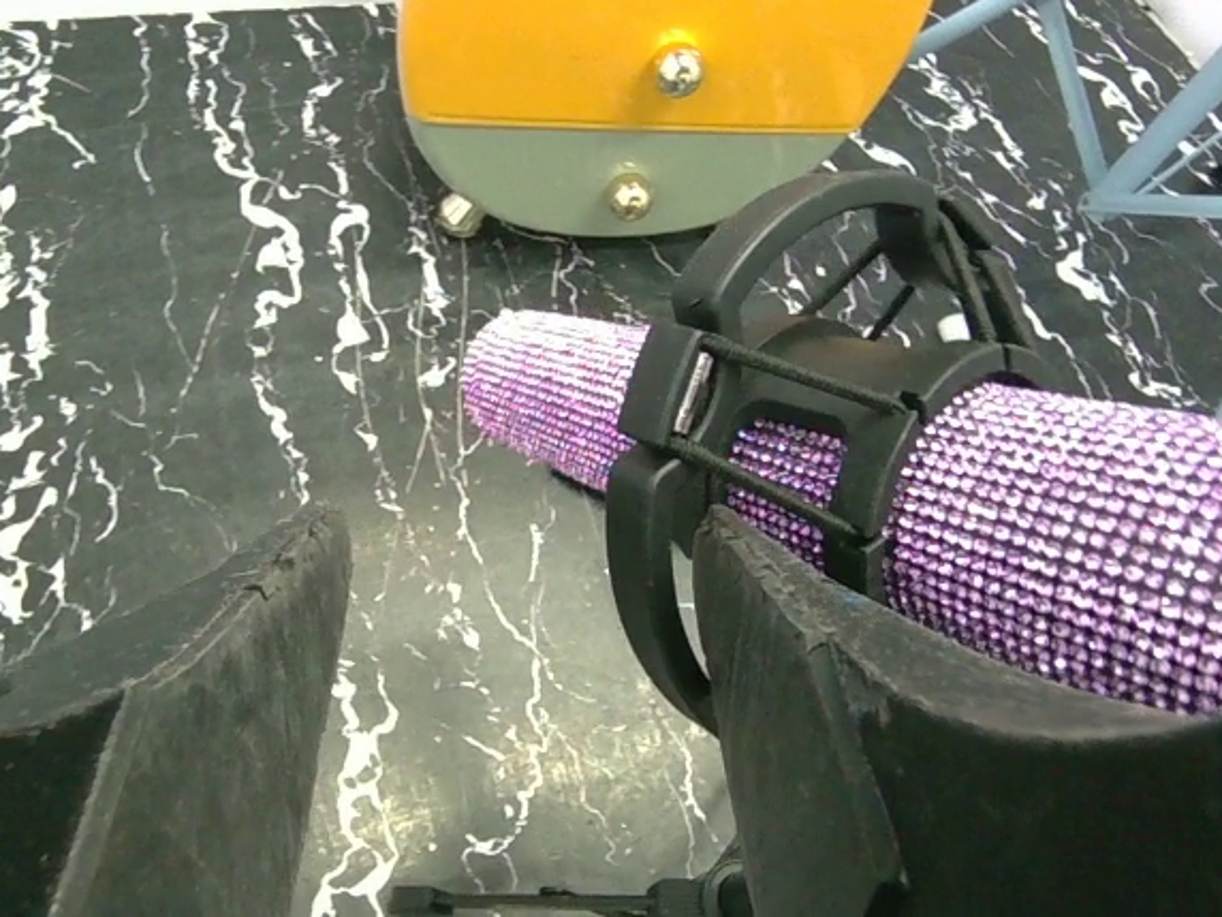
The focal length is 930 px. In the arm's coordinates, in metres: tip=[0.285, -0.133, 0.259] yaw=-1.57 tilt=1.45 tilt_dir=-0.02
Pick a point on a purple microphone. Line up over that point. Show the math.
Purple microphone: pixel (1144, 548)
Going straight down, the gripper lands at: (418, 799)
Gap right in the image ≈ 0.067 m
Gap up in the image ≈ -0.021 m, ignoring height (the point only appears above the landing spot because of the viewpoint)
Image right, in the arm's axes = (cos(yaw), sin(yaw)) = (cos(-1.57), sin(-1.57)) = (0.001, -1.000)
Image up, in the arm's axes = (-sin(yaw), cos(yaw)) = (1.000, 0.001)
Move = gap right · image right + gap up · image up = 0.067 · (0.001, -1.000) + (-0.021) · (1.000, 0.001) = (-0.021, -0.067) m
Target = tip + move = (0.285, -0.133) + (-0.021, -0.067) = (0.264, -0.200) m
Length of the move = √((-0.021)² + (-0.067)²) = 0.070 m
Lined up before moving (within 0.02 m)? 0.070 ≥ 0.02, so no
